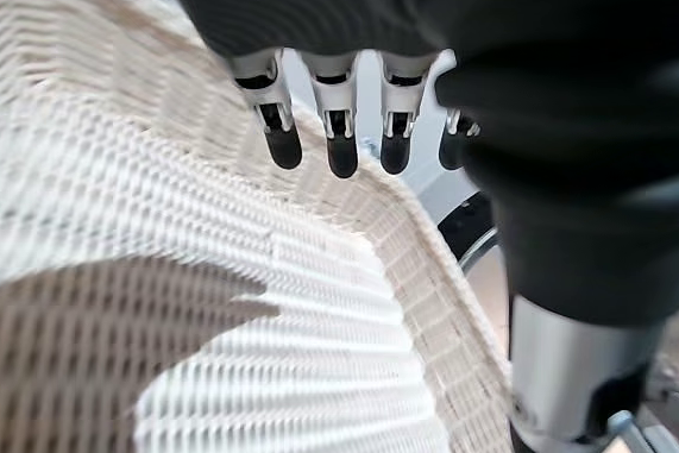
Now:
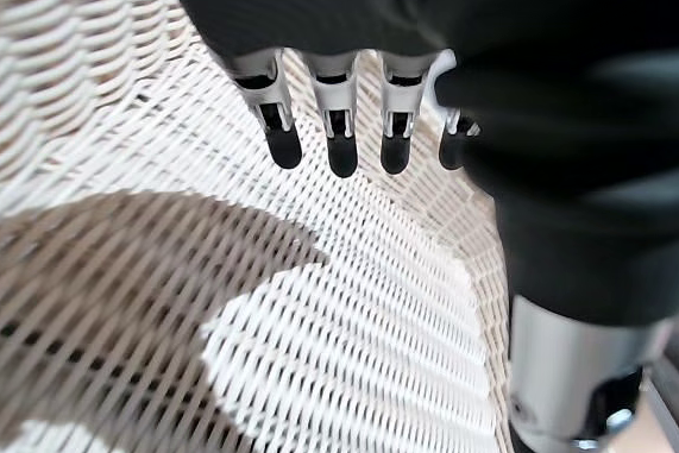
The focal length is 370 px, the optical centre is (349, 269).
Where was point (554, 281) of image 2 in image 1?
on the gripper
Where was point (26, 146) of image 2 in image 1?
out of view
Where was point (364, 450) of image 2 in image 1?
out of view
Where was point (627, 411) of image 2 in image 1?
on the gripper
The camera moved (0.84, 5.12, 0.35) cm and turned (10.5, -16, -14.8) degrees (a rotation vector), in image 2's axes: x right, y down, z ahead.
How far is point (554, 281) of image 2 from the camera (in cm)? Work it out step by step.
In image 1: it moves with the camera, so can't triangulate
Depth ≈ 5.9 cm
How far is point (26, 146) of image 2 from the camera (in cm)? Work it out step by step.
In image 1: out of view, so can't triangulate
Depth ≈ 12.2 cm
